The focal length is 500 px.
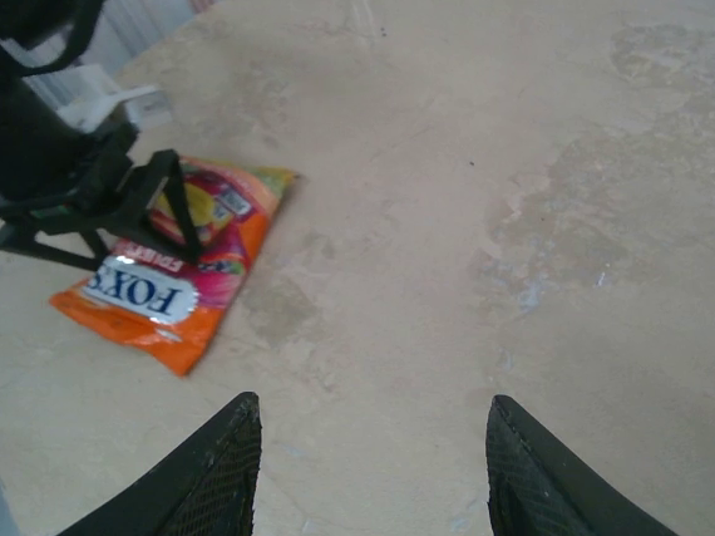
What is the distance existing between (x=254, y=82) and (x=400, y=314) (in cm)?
31.1

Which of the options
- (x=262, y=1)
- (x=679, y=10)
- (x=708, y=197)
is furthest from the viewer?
(x=262, y=1)

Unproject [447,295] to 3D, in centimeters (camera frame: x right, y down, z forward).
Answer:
(5.7, 1.7, 31.2)

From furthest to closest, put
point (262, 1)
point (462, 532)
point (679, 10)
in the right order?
point (262, 1)
point (679, 10)
point (462, 532)

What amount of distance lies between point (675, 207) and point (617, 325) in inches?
3.73

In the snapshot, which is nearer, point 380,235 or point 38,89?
point 380,235

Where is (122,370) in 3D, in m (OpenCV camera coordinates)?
(-0.160, 0.070, 0.341)

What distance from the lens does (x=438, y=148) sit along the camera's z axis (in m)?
0.382

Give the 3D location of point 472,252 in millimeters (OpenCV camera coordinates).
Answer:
(76, -10, 324)

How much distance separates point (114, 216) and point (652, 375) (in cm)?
30.6

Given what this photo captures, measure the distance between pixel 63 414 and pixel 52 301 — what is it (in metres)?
0.082

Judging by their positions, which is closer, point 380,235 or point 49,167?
point 49,167

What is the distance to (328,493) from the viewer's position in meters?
0.266

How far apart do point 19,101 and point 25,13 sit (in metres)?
0.046

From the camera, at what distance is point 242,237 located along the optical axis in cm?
36.1

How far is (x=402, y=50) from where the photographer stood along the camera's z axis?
46.4 centimetres

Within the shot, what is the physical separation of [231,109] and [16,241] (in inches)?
8.91

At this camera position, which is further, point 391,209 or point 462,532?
point 391,209

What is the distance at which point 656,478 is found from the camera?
0.761 feet

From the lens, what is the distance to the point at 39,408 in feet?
1.120

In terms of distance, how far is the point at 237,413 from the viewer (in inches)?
3.40

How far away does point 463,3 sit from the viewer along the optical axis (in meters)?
0.483

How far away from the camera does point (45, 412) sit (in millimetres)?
338
